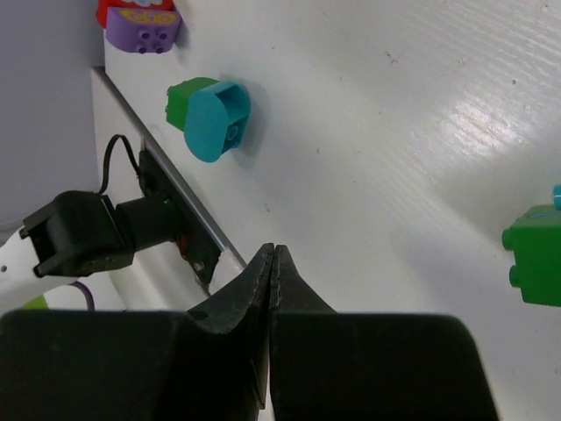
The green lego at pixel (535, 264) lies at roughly 0.128 m from the camera.
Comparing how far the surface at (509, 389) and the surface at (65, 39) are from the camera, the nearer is the surface at (509, 389).
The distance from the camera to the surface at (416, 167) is 0.185 m.
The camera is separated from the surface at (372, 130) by 0.199 m.
